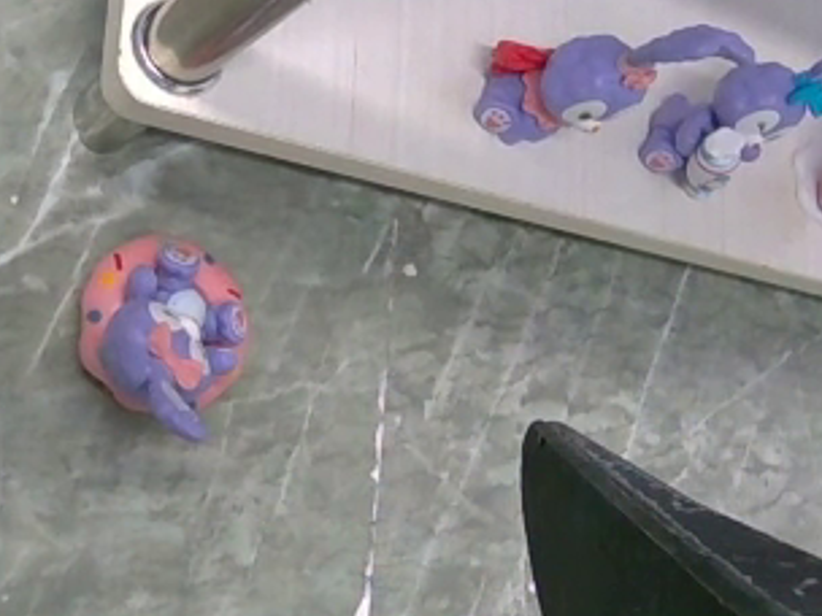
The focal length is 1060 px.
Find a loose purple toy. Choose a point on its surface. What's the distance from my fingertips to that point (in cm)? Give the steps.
Where the fingertips would meet: at (219, 438), depth ≈ 14.9 cm
Loose purple toy: at (163, 339), depth ≈ 32.1 cm
Ahead = object depth − fingertip depth = 32.1 − 14.9 = 17.2 cm
Right of the fingertips ≈ -2.4 cm
Down from the fingertips ≈ -1.0 cm
Distance = √(ahead² + right² + down²) = √(17.2² + (-2.4)² + (-1.0)²) = 17.4 cm
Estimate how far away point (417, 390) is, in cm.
42.8
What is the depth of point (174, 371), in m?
0.32
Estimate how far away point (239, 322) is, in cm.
36.4
